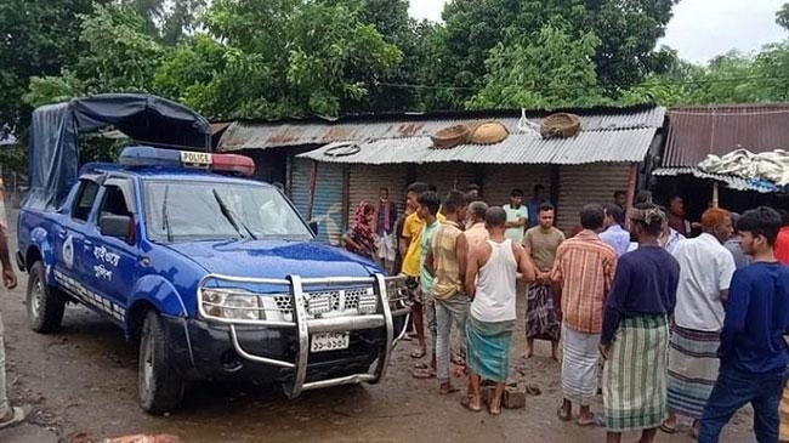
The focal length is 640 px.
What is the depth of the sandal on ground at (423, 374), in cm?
598.8
